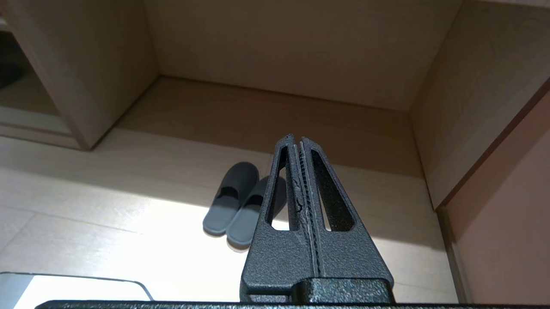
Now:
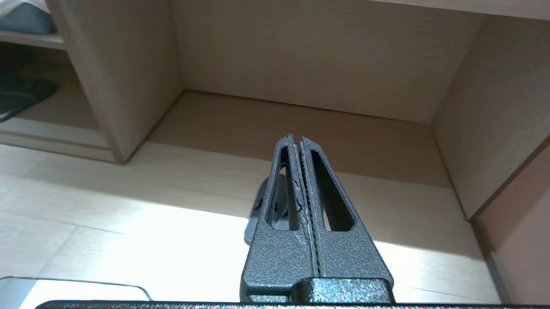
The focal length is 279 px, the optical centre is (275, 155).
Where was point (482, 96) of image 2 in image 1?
[454, 84]
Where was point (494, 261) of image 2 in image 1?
[453, 252]
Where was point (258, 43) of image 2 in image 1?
[230, 27]
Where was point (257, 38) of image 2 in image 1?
[229, 22]
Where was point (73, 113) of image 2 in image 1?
[39, 98]
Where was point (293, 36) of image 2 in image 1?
[265, 20]
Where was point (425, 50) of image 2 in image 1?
[401, 35]
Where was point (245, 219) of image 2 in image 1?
[207, 208]
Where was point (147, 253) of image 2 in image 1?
[105, 241]
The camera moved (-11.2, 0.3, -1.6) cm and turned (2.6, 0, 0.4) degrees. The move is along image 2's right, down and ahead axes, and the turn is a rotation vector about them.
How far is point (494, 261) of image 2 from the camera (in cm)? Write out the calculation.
Match in image 1: (453, 252)
Lens distortion: small
Corrected for the turn = (453, 252) rotated by (-2.6, 0, -0.4) degrees = (457, 265)
Parallax in x = 457 - 494 = -37 px
Pixels from centre = 457 - 275 = 182 px
Depth = (focal length * move right - pixels from centre * move ahead) / parallax = (279 * (-11.2) - 182 * (-1.6)) / (-37) = (-3124.8 - (-291.2)) / (-37) = -2833.6 / (-37) = 76.6 cm
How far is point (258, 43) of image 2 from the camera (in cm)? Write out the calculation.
Match in image 1: (230, 27)
Lens distortion: small
Corrected for the turn = (230, 27) rotated by (-2.6, 0, -0.4) degrees = (230, 42)
Parallax in x = 230 - 258 = -28 px
Pixels from centre = 230 - 275 = -45 px
Depth = (focal length * move right - pixels from centre * move ahead) / parallax = (279 * (-11.2) - (-45) * (-1.6)) / (-28) = (-3124.8 - 72) / (-28) = -3196.8 / (-28) = 114.2 cm
